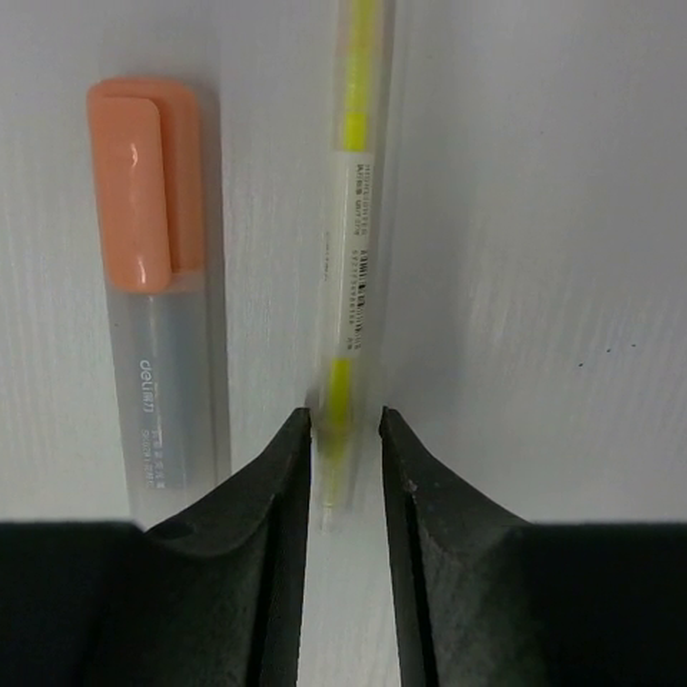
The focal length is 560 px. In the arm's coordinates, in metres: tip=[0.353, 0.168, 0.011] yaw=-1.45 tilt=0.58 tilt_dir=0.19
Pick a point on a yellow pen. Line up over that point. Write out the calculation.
Yellow pen: pixel (359, 63)
Spot straight below the gripper: (345, 422)
Gap right in the picture ≈ 0.004 m
Gap up in the picture ≈ 0.087 m
Picture right, in the arm's axes = (cos(yaw), sin(yaw)) = (cos(-1.45), sin(-1.45)) = (0.121, -0.993)
Picture up, in the arm's axes = (-sin(yaw), cos(yaw)) = (0.993, 0.121)
Move = gap right · picture right + gap up · picture up = 0.004 · (0.121, -0.993) + 0.087 · (0.993, 0.121) = (0.087, 0.007) m
Goal = tip + move = (0.353, 0.168) + (0.087, 0.007) = (0.440, 0.175) m
Length of the move = √(0.087² + 0.007²) = 0.087 m
Already lined up (within 0.02 m)? 0.087 ≥ 0.02, so no
